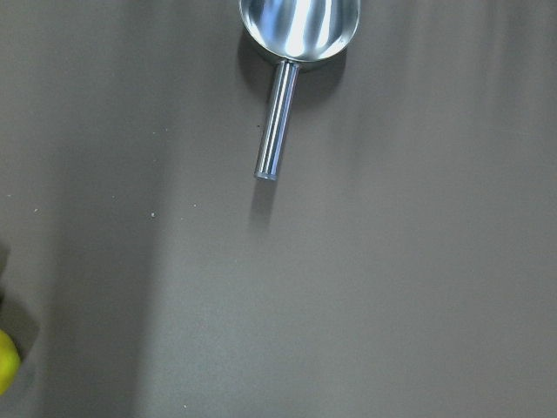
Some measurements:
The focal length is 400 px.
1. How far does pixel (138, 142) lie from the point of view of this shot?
approximately 35.0 centimeters
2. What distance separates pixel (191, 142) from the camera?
approximately 35.4 centimeters
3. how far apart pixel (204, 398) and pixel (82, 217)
approximately 19.4 centimeters
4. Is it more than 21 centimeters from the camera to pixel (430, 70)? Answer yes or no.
yes
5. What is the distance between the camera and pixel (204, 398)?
approximately 36.5 centimeters
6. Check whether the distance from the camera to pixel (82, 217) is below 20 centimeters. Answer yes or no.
no
